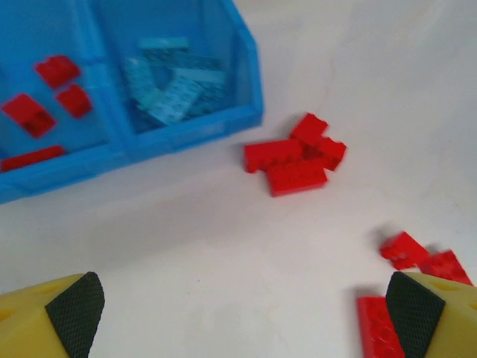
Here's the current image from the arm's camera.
[request] Working right-to-left across the frame, which of the red lego seen at (28, 115) and the square red plastic brick seen at (443, 265) gets handled last, the square red plastic brick seen at (443, 265) or the red lego seen at (28, 115)?
[reply] the red lego
[request] If the image were flipped so that left becomes right, which side of the studded bright red plastic brick seen at (380, 339) would the red lego seen at (28, 115) be on, left or right?
[reply] right
[request] Does the right side of the frame lie nearer to the square red plastic brick seen at (443, 265) than the left side does?
[reply] yes
